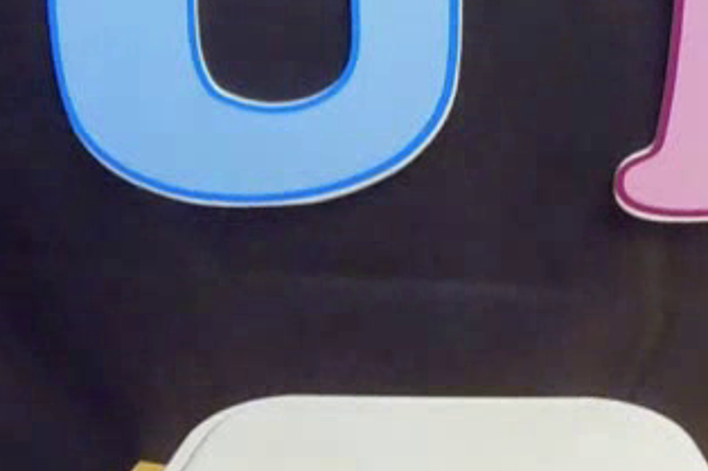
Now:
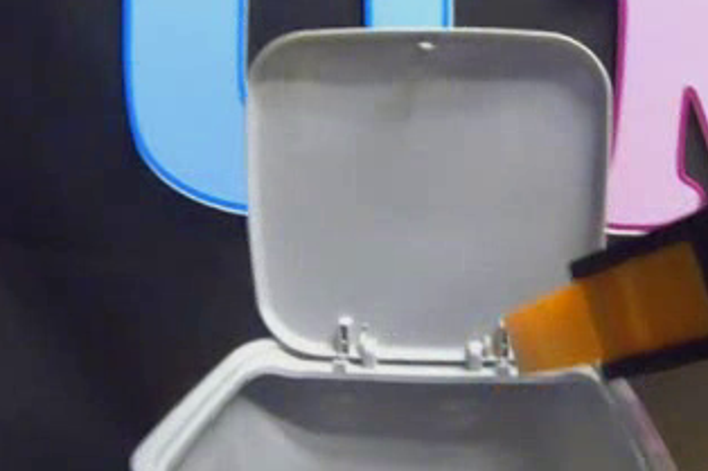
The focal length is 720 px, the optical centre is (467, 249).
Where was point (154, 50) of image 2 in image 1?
[83, 2]
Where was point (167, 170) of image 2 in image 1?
[100, 143]
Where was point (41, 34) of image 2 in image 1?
out of view
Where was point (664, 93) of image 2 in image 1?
out of view
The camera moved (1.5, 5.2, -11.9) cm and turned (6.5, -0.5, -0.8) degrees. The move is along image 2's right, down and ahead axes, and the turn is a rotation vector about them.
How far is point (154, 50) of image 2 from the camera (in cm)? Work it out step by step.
Match in image 1: (83, 2)
Lens distortion: too large to triangulate
Depth ≈ 55.7 cm
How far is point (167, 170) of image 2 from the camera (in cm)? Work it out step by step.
Match in image 1: (100, 143)
Lens distortion: too large to triangulate
Depth ≈ 59.5 cm
